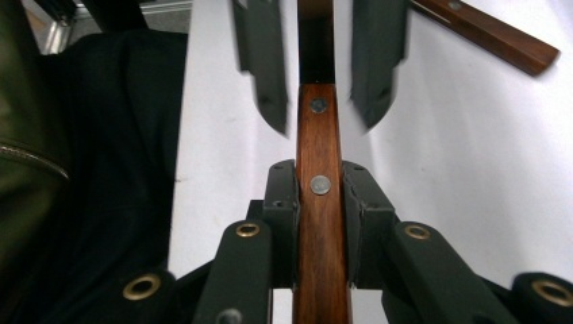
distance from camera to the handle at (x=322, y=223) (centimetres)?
About 6.8 centimetres.

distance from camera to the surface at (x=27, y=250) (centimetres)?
About 19.2 centimetres.

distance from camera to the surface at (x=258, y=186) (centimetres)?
About 15.2 centimetres.

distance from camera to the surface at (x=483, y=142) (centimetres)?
About 15.2 centimetres.

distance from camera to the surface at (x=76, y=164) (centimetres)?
About 22.5 centimetres.

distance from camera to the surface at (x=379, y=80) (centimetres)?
About 8.0 centimetres.

